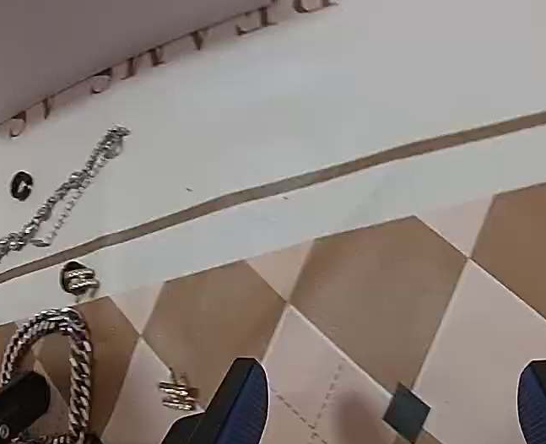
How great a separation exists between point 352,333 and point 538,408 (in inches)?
2.98

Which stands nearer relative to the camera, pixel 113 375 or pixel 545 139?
pixel 545 139

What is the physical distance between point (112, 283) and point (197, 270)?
0.130 feet

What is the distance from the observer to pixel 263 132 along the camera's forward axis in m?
0.192

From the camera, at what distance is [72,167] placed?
0.226 meters

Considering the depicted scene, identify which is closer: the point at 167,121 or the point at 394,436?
the point at 394,436

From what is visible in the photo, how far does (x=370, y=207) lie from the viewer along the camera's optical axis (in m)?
0.169

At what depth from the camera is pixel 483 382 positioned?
0.141 metres

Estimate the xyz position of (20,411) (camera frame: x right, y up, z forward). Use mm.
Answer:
(-103, -71, 178)

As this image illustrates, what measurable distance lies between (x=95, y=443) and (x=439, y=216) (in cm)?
15.5

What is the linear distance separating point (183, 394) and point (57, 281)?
3.11 inches

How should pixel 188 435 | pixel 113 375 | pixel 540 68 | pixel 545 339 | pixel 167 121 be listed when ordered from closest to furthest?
1. pixel 188 435
2. pixel 545 339
3. pixel 540 68
4. pixel 113 375
5. pixel 167 121

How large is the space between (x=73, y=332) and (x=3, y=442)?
0.056 metres

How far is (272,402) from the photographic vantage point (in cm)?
16.4

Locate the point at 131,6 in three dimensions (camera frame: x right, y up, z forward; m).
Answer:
(-0.063, 0.089, 0.200)

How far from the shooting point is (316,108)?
0.187 meters

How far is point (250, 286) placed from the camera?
0.177 meters

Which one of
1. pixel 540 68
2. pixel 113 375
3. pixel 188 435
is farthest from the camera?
pixel 113 375

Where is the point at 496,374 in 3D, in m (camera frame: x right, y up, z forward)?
(0.065, -0.046, 0.140)

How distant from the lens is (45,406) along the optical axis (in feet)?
0.634

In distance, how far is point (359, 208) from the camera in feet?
0.559

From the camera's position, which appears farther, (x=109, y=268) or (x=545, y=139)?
(x=109, y=268)

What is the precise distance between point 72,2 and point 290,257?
13.7 centimetres
